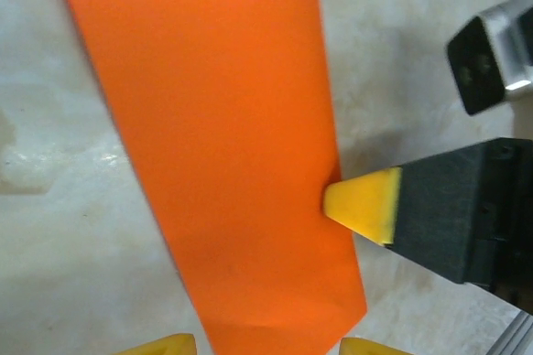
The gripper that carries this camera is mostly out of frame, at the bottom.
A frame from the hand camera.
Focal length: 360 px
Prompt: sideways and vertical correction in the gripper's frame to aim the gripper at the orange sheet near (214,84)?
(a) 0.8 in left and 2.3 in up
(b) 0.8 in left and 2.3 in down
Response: a

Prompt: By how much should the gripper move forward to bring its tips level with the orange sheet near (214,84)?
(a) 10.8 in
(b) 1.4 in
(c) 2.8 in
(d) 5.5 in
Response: c

